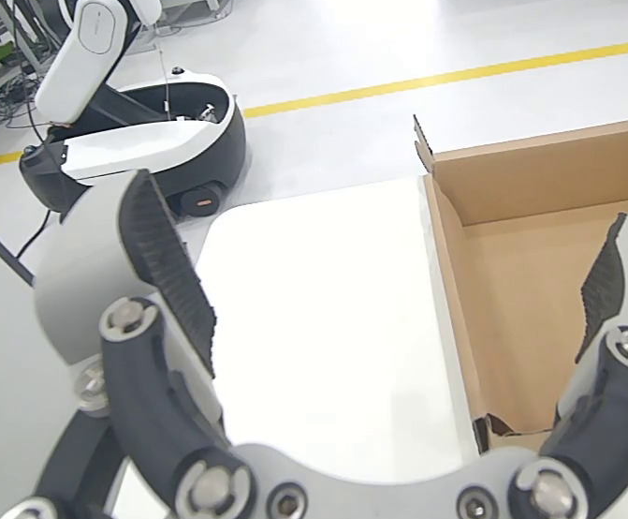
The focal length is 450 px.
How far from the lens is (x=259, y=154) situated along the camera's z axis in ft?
6.192

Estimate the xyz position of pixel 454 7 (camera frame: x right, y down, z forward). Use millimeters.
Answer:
(824, -1501, 2410)

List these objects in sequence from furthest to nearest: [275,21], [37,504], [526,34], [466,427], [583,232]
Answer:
[275,21], [526,34], [583,232], [466,427], [37,504]

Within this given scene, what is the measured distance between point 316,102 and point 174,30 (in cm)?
193.3

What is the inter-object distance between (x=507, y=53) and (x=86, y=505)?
230.7 centimetres

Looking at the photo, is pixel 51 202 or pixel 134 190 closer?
pixel 134 190

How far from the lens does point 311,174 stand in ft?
5.585

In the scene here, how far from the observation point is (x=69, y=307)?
0.305 ft

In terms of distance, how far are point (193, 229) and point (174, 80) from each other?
0.585 metres

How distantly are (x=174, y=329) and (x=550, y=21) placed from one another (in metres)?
2.615

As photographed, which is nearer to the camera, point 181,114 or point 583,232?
point 583,232

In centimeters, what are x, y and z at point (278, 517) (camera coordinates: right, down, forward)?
(-0.5, 3.6, 6.8)

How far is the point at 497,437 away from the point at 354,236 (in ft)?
0.797

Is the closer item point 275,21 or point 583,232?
point 583,232

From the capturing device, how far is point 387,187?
1.555 ft

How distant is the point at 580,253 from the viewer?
0.342 meters

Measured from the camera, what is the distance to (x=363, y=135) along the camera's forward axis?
5.848 ft

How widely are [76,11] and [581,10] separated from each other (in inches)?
90.63

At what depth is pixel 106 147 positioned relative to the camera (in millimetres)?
1480

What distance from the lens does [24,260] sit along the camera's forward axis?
71.27 inches

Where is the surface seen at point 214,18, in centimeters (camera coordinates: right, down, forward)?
(-76.8, -181.5, 328.5)

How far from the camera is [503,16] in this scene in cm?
218.1

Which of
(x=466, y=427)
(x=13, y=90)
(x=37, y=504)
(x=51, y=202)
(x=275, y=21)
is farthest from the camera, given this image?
(x=13, y=90)
